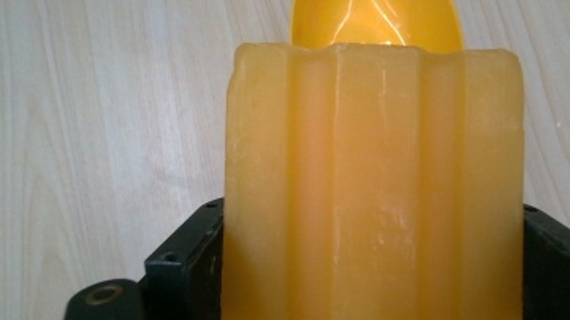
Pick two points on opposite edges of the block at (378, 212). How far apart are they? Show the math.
Real size ≈ 6.7 cm
Edge pixels: (225, 211), (523, 214)
Size in pixels = √((523 − 225)² + (214 − 211)²) = 298 px
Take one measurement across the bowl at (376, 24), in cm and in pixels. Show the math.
Real size ≈ 10.6 cm
Edge pixels: (292, 26), (459, 26)
Size in pixels = 459 − 292 = 167 px
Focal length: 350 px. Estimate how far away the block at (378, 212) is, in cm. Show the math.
Depth = focal length × real size ÷ size in pixels = 350 × 6.7 ÷ 298 = 7.9 cm
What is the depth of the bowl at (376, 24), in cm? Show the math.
Depth = focal length × real size ÷ size in pixels = 350 × 10.6 ÷ 167 = 22.2 cm
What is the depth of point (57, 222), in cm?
18.9
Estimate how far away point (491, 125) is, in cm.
7.5
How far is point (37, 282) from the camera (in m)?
0.183
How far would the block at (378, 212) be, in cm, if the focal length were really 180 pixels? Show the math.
Depth = focal length × real size ÷ size in pixels = 180 × 6.7 ÷ 298 = 4.0 cm
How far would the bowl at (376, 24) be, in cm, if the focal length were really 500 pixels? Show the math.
Depth = focal length × real size ÷ size in pixels = 500 × 10.6 ÷ 167 = 31.7 cm
